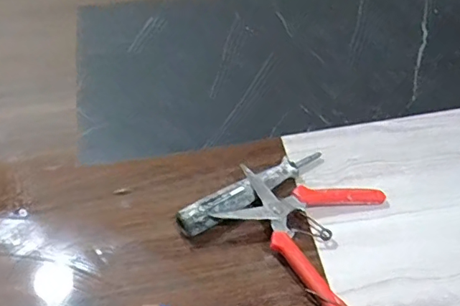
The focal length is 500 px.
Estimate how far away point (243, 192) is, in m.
0.491
